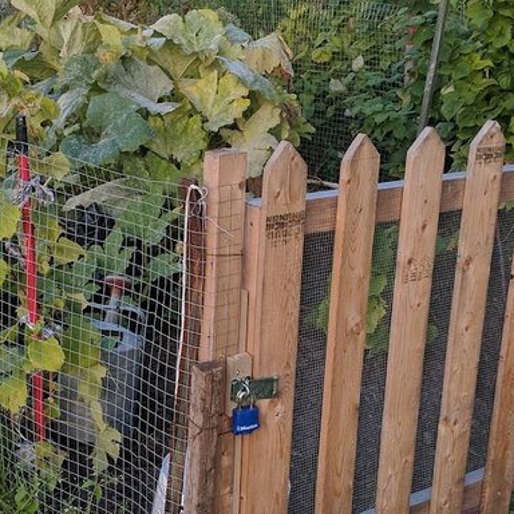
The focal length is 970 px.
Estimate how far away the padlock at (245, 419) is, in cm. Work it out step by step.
Edges: (245, 405), (245, 434)
Actual size: about 7.4 cm
Size in pixels = 434 - 405 = 29 px
Depth = focal length * actual size / size in pixels = 970 * 7.4 / 29 = 247.5 cm
